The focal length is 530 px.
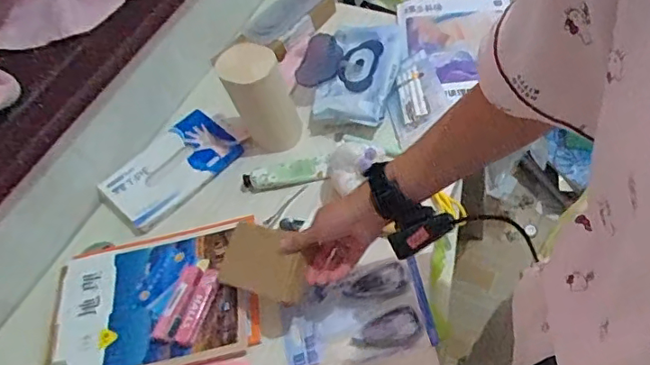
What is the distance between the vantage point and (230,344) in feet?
2.326

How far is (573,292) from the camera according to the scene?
39.4 centimetres

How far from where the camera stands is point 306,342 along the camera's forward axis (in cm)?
69.9

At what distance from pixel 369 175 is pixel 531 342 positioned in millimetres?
231

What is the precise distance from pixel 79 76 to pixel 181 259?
10.97 inches

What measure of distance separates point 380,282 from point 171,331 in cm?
26.6

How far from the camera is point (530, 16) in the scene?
0.307 m

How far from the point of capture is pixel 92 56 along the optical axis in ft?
2.615

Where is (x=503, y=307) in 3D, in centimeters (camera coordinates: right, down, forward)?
(47.5, 33.3, 135.9)

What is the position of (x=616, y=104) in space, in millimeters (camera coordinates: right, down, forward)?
(143, -39, 241)

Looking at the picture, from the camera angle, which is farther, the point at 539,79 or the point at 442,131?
the point at 442,131

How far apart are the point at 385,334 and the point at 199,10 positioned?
23.18 inches

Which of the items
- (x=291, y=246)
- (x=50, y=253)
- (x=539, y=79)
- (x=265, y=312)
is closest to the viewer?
(x=539, y=79)

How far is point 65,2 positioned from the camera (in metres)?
0.768

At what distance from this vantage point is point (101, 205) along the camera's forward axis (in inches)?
34.34

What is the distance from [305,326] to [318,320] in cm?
1.9

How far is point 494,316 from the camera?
4.400 feet

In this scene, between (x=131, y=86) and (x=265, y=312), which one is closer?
(x=265, y=312)

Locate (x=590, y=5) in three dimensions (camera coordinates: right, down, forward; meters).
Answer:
(0.143, -0.096, 0.265)

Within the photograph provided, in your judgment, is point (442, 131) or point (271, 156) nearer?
point (442, 131)

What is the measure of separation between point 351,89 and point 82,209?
0.423 meters

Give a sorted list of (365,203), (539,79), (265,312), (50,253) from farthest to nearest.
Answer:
(50,253)
(265,312)
(365,203)
(539,79)

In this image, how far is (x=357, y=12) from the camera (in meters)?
0.990
